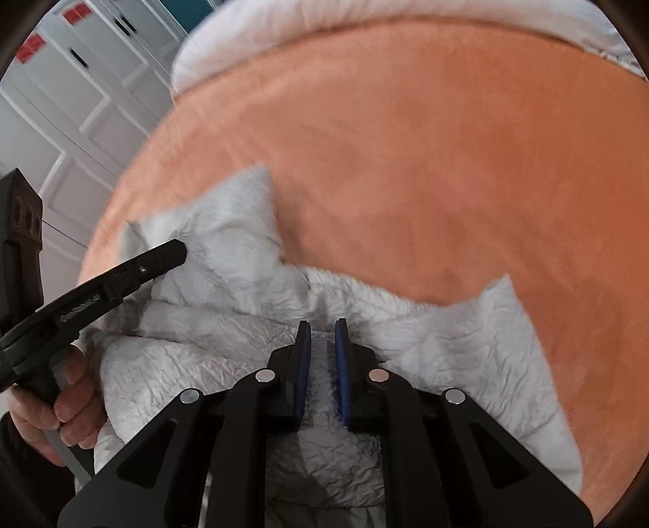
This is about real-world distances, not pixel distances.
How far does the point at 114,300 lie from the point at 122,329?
2.57 inches

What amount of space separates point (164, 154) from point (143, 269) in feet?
1.41

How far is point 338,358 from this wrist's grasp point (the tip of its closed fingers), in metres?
0.04

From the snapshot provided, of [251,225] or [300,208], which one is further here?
[300,208]

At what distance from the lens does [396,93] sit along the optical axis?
0.21 meters

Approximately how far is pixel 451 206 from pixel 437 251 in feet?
0.11

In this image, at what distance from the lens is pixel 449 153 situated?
0.16 meters

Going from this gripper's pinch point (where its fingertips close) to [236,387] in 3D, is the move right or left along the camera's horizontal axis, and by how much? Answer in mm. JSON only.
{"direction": "left", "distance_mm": 29}

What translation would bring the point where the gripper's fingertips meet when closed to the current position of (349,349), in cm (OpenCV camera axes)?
(0.9, -0.3, -3.4)

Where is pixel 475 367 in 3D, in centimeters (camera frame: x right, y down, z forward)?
(6.5, 4.4, 8.7)

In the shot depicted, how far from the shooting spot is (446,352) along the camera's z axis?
9.5 centimetres

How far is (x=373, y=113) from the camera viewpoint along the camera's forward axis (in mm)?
206

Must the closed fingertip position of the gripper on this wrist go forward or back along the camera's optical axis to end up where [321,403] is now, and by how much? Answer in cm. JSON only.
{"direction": "back", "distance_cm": 3.7}

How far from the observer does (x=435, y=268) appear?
131 millimetres

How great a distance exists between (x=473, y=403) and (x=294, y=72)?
47.6 centimetres

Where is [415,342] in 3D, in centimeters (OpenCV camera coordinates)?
(4.3, 3.7, 10.8)

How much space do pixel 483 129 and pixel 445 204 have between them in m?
0.09

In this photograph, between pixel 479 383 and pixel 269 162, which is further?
pixel 269 162

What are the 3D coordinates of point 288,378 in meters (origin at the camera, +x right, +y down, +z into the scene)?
(-0.012, 0.038, 0.077)

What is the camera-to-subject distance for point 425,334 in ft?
0.36

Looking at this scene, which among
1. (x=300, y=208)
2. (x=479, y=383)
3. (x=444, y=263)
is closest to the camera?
(x=479, y=383)

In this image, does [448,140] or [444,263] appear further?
[448,140]

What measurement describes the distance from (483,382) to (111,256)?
51.2cm

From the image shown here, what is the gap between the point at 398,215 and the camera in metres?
0.15

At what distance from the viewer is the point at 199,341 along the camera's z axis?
0.13m

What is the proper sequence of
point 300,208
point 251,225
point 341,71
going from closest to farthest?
point 251,225, point 300,208, point 341,71

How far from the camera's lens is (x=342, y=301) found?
0.441 ft
